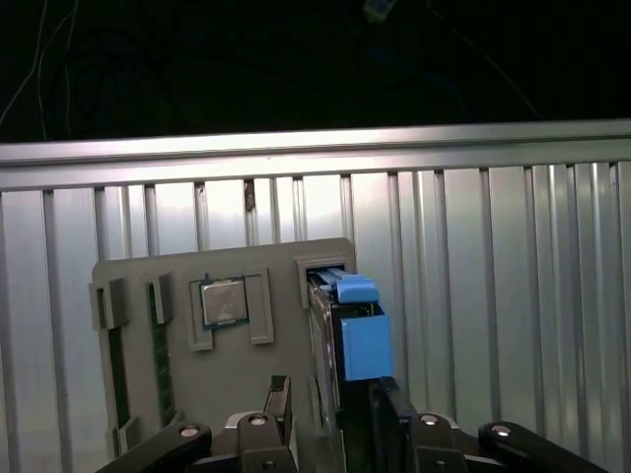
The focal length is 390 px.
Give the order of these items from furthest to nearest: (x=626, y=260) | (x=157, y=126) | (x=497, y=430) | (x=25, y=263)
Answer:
(x=157, y=126)
(x=626, y=260)
(x=25, y=263)
(x=497, y=430)

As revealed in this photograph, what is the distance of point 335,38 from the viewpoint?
1093mm

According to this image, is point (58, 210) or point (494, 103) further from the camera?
point (494, 103)

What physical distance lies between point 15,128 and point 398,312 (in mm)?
1210

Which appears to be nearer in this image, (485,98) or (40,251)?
(40,251)

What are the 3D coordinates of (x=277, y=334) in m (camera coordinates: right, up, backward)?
(-0.030, -0.075, -0.313)

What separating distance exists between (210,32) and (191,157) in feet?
3.085

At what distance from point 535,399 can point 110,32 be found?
50.25 inches

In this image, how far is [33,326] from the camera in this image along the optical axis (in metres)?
0.307

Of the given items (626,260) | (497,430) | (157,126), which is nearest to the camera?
(497,430)

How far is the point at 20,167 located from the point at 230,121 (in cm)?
81.2

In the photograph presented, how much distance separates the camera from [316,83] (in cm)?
108.6

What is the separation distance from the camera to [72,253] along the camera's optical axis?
0.310 metres

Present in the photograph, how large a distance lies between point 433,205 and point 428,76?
911mm

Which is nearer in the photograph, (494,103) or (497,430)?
(497,430)

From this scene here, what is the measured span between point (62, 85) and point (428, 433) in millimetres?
1297

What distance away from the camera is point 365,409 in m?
0.168

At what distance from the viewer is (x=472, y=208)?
0.333 meters

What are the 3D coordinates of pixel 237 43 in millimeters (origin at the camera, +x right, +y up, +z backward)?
(-219, 553, -1082)

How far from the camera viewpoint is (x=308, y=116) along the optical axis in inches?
42.56

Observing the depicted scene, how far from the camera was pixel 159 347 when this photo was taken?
11.54 inches

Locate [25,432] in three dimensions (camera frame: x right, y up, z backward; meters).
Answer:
(-0.231, -0.152, -0.307)

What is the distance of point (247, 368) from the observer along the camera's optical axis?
31.2 cm
